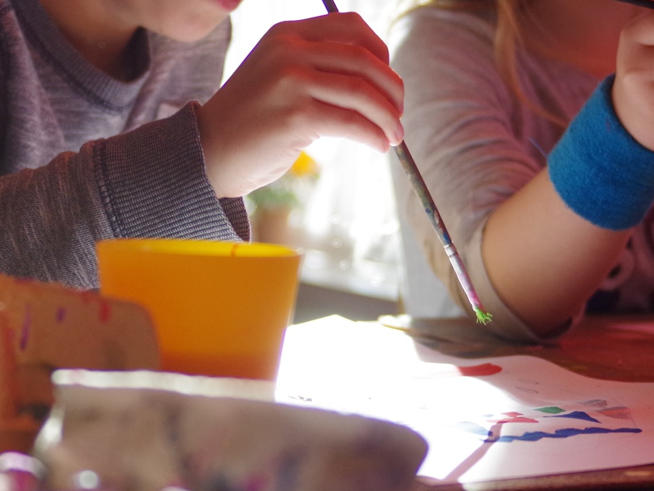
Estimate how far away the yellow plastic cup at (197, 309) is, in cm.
50.0
